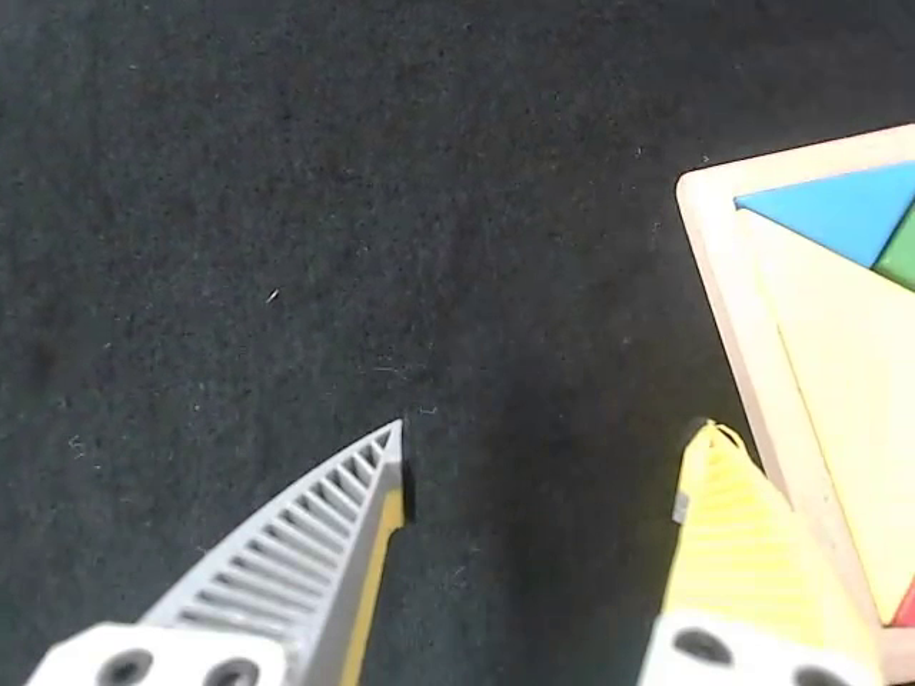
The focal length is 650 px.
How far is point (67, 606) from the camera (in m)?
0.163
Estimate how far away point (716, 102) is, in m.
0.175
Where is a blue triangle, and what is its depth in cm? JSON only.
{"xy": [849, 213], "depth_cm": 16.1}
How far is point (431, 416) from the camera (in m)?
0.164
